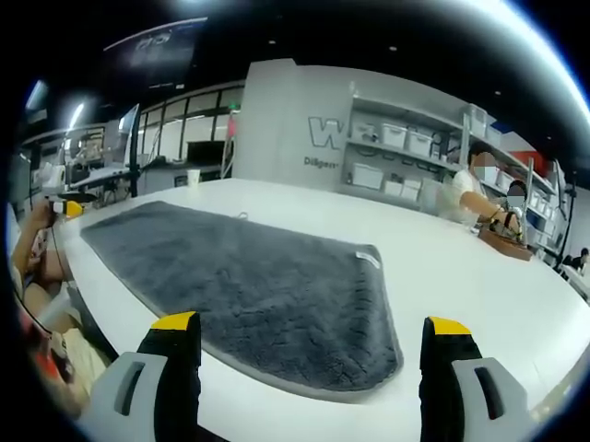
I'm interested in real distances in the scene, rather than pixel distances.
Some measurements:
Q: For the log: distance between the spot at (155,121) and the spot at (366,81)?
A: 514.1 centimetres
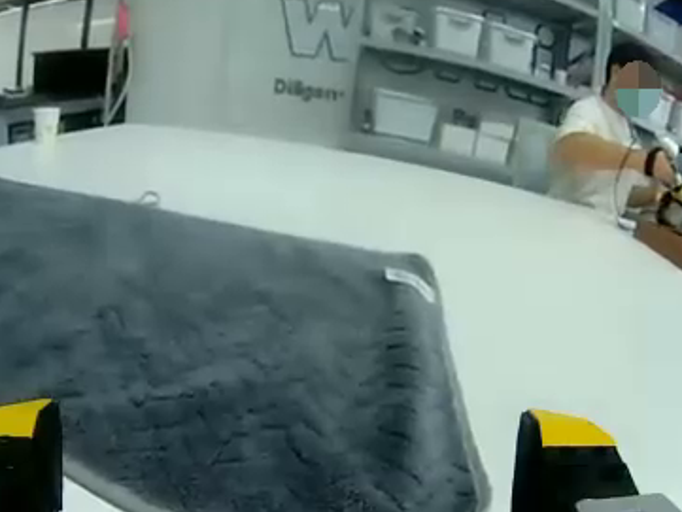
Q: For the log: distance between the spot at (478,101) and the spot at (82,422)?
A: 292.2 centimetres
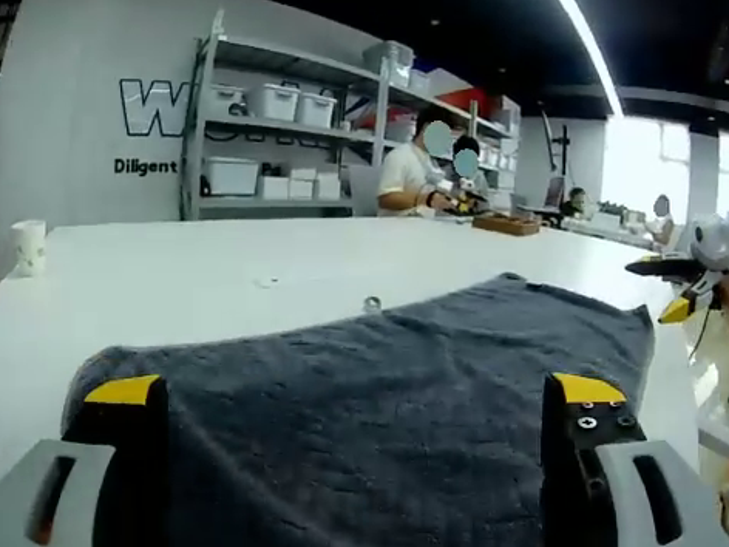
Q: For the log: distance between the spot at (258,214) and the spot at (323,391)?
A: 265.3 centimetres
